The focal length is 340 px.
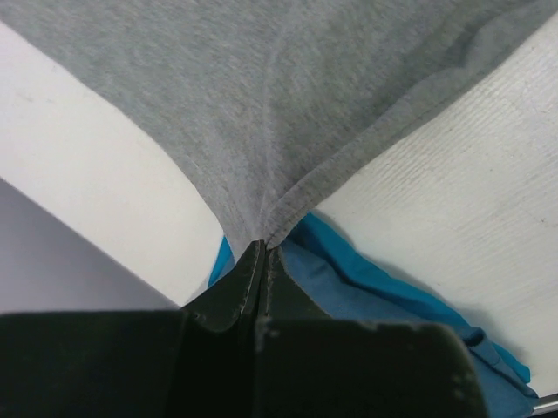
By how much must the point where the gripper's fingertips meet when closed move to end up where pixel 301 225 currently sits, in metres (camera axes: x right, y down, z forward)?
(0.021, -0.008, 0.079)

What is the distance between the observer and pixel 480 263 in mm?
223

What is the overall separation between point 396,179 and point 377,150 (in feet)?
0.085

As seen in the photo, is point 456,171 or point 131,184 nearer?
point 456,171

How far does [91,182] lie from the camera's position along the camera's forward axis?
0.911 ft

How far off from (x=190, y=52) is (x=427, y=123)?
0.142 m

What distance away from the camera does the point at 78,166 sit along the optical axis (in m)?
0.272

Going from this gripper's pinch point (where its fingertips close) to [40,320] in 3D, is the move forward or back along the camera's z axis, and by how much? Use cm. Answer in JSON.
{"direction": "back", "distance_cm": 11.6}

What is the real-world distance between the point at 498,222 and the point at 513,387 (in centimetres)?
12.0

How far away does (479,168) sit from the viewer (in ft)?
0.628

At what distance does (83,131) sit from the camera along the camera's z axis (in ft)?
0.830

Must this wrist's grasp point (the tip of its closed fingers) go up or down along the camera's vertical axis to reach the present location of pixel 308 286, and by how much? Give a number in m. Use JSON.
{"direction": "down", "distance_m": 0.029}

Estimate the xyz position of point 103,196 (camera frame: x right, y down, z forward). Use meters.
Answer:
(-0.144, -0.014, 0.283)

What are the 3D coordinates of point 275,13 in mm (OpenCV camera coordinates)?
(-1, -103, 176)

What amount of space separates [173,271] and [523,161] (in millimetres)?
271

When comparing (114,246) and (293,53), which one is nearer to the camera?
(293,53)

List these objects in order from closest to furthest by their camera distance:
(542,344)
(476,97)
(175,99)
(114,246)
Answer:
(476,97) → (175,99) → (542,344) → (114,246)

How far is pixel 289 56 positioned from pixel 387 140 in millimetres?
70

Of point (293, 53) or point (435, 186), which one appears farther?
point (435, 186)

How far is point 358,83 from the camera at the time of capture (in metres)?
0.175

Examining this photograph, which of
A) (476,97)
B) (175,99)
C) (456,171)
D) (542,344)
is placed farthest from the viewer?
(542,344)

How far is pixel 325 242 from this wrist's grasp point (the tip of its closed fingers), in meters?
0.086

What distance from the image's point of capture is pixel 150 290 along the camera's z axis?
33.5 cm

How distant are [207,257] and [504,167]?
21.9cm

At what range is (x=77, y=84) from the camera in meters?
0.232

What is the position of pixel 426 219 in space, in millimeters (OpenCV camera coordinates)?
(95, 4, 216)

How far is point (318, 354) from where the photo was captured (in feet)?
0.102
